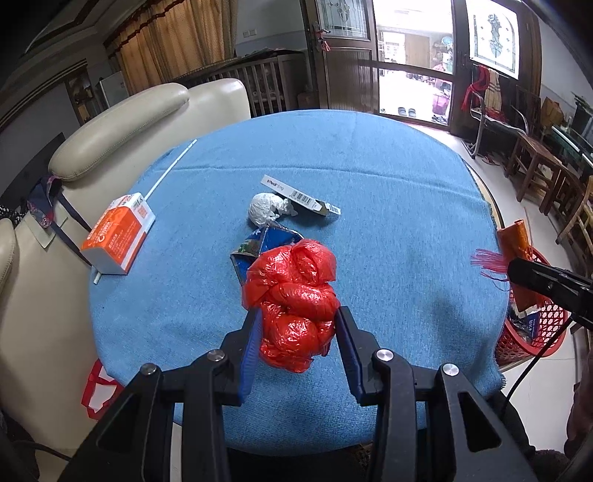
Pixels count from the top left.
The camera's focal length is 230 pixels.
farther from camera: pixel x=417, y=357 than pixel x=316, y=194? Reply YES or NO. NO
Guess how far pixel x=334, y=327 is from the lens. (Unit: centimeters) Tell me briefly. Pixel x=334, y=327 is at a depth of 11.8 cm.
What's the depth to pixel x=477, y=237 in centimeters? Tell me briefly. The depth of pixel x=477, y=237 is 25.1 cm.
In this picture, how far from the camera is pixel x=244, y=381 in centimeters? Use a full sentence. From the viewpoint of this photo, pixel x=244, y=381 is 7.0 cm away.
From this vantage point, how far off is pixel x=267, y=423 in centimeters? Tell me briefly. The camera is separated from pixel x=267, y=423 by 15.5 cm.
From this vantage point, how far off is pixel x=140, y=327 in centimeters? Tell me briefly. The image puts pixel x=140, y=327 at a depth of 23.0 cm.
